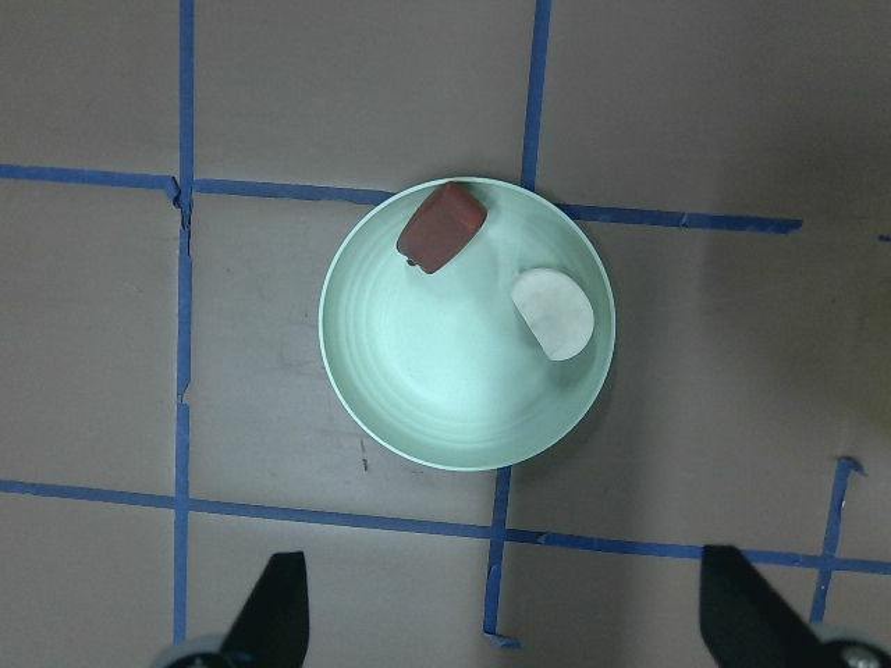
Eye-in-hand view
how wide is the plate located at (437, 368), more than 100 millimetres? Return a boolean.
true

